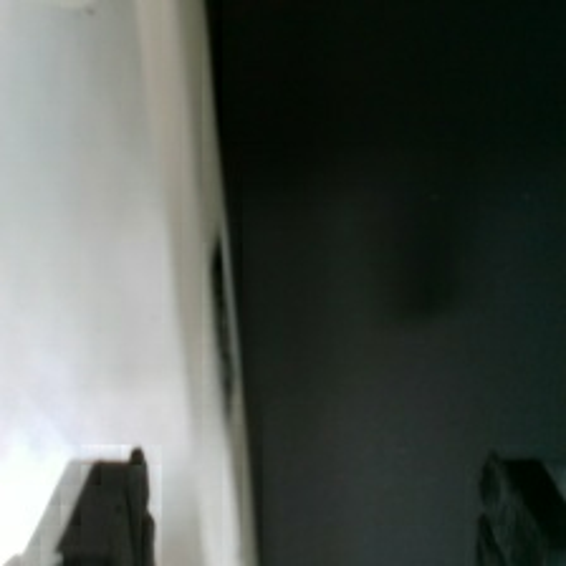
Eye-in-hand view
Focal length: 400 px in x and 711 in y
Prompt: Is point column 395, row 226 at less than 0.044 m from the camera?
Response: nope

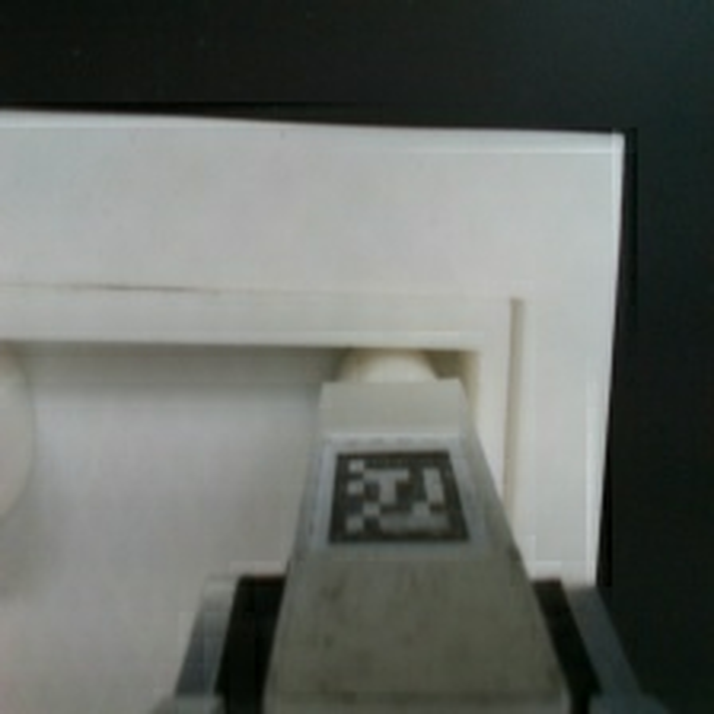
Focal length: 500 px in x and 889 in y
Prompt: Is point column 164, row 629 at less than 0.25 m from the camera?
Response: yep

